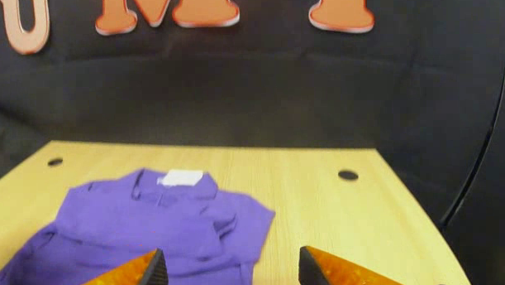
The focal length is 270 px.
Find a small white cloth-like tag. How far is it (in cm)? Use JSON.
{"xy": [178, 177], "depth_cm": 61.5}
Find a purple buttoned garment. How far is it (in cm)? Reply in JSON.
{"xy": [131, 214], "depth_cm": 46.0}
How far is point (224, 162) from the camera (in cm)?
70.5
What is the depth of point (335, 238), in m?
0.41
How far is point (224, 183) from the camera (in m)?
0.60
